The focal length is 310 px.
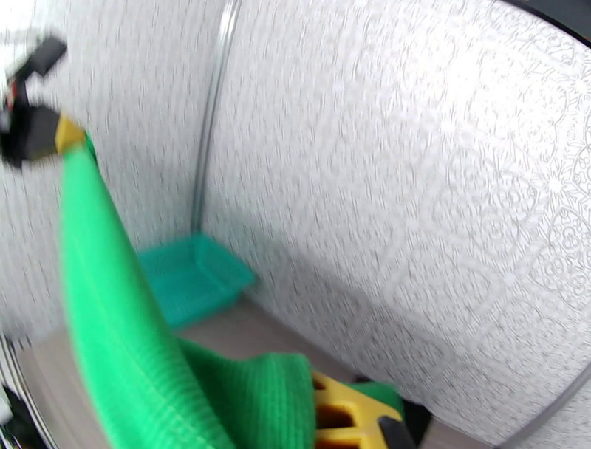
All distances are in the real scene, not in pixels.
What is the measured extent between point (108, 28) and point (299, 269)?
0.768 metres

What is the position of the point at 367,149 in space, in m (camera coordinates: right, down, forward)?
(0.158, -0.164, 0.622)

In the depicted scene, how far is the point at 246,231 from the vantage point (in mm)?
881

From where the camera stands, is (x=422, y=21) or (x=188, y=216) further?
(x=188, y=216)

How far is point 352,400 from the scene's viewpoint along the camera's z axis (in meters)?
0.068

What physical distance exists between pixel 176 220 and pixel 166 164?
194 mm

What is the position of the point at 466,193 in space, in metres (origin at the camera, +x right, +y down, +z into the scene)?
(0.338, -0.067, 0.527)

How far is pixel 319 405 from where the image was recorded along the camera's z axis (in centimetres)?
6.8

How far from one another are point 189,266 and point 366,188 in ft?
1.999

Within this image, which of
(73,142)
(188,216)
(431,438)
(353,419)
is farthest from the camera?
(188,216)

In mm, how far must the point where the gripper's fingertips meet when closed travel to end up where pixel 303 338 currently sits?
783

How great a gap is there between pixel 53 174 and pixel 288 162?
1.871 ft

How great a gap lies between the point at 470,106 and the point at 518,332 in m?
0.487

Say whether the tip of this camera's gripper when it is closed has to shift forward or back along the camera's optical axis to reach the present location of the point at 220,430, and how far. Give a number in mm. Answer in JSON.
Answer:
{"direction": "back", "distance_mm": 35}

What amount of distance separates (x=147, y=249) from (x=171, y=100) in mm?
422

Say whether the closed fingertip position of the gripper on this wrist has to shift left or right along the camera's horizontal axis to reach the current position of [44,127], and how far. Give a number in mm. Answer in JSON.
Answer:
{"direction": "left", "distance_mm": 232}

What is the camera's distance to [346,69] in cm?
59.2

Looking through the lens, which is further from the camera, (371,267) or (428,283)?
(371,267)

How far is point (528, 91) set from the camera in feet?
1.274

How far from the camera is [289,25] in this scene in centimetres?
63.1

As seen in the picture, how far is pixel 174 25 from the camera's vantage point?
23.81 inches

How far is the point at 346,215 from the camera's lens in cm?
69.1

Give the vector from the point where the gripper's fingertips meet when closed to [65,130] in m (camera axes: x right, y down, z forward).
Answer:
(-0.216, -0.141, 0.129)

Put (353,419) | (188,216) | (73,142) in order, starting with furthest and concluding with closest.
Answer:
(188,216) → (73,142) → (353,419)

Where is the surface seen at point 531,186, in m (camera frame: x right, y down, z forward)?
(0.451, -0.079, 0.441)

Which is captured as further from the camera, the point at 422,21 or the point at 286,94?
the point at 286,94

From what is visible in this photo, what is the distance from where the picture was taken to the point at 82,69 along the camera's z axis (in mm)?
474
